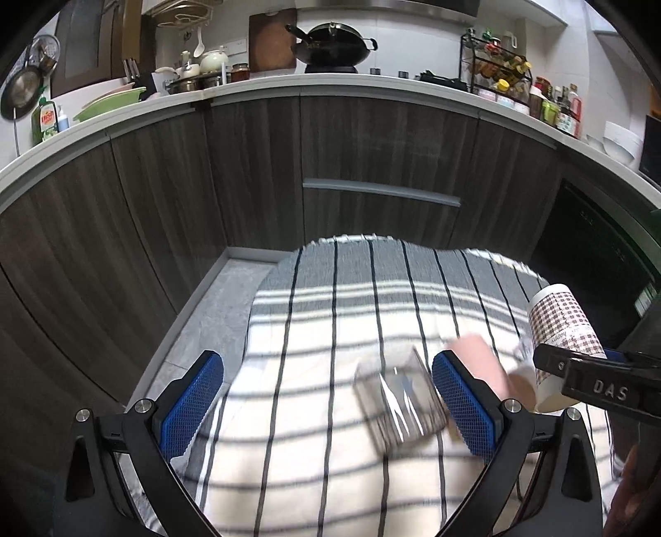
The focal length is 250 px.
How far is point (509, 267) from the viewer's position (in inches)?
16.77

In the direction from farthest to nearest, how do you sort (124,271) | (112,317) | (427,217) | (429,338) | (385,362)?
(427,217) → (124,271) → (112,317) → (429,338) → (385,362)

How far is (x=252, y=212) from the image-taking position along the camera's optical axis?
100.2cm

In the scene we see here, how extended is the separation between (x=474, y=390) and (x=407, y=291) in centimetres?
31.5

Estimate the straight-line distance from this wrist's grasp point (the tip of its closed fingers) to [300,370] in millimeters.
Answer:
166

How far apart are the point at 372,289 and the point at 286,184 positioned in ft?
2.21

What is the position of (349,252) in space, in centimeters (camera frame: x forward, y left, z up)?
(45.3, -4.0, 5.1)

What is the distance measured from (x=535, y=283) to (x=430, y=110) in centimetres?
60.0

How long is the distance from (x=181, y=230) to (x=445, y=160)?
37.52 inches

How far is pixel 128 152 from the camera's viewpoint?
458 millimetres

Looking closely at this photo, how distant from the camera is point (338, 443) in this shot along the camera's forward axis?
21.4cm

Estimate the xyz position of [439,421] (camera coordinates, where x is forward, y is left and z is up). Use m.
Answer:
(0.223, -0.121, -0.152)

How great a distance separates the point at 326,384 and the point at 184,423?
0.707 feet

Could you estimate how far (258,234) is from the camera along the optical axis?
3.528ft

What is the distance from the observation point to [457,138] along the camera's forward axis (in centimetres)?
66.2

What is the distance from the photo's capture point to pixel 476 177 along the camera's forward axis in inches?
28.84

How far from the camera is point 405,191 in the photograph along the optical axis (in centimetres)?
83.3

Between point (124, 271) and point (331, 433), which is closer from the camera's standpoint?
point (331, 433)

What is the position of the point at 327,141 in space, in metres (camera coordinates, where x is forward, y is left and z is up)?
(0.763, -0.003, 0.469)

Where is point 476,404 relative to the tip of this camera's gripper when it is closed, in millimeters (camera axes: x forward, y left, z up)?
(-64, -50, -7)

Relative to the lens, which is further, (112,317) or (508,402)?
(112,317)

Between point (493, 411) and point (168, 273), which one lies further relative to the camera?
point (168, 273)

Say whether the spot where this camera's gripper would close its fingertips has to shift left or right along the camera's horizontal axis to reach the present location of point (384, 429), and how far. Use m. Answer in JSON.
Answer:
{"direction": "right", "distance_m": 0.059}

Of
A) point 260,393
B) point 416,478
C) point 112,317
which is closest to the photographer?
point 416,478

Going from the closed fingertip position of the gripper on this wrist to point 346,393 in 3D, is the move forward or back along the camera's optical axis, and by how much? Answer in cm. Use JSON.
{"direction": "forward", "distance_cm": 12.8}

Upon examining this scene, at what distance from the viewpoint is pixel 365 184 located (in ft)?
2.79

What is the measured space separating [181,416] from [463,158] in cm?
94.1
